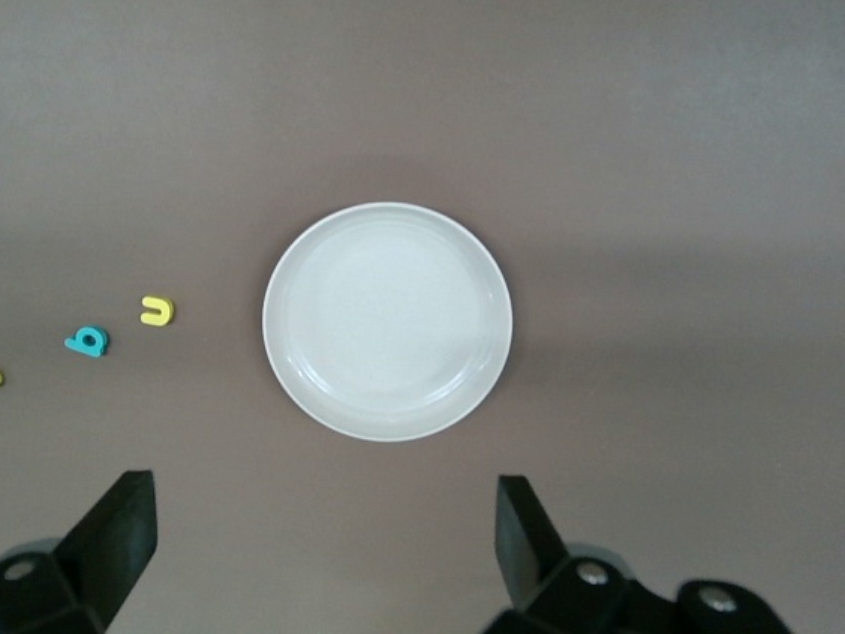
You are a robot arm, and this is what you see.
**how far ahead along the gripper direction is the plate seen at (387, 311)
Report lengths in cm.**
31.7

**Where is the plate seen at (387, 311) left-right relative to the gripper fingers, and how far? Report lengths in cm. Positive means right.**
+2.9

